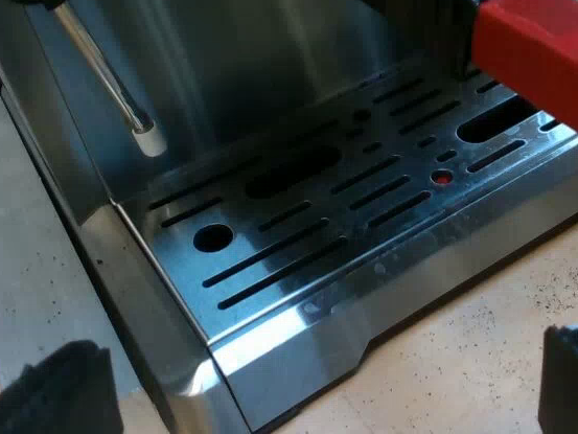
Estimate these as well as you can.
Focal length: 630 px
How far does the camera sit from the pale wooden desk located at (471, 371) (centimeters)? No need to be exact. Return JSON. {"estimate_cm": 29}
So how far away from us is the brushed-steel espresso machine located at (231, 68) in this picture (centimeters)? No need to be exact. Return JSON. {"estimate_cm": 32}
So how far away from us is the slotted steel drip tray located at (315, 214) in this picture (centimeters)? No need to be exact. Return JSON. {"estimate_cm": 30}
